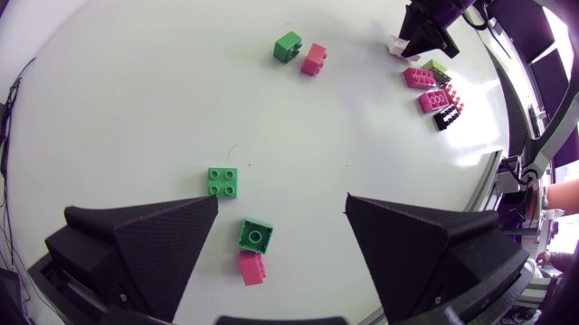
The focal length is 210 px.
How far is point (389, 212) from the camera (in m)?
0.07
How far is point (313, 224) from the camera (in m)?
0.23
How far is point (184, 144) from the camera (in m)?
0.23
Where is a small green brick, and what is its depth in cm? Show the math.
Pixel: (222, 176)
Edge pixels: (222, 168), (222, 197)
Apparent size = 197 − 168 = 29 px
Actual size ≈ 3.0 cm
Distance from the camera = focal length × actual size ÷ apparent size = 210 × 3.0 ÷ 29 = 21.7 cm
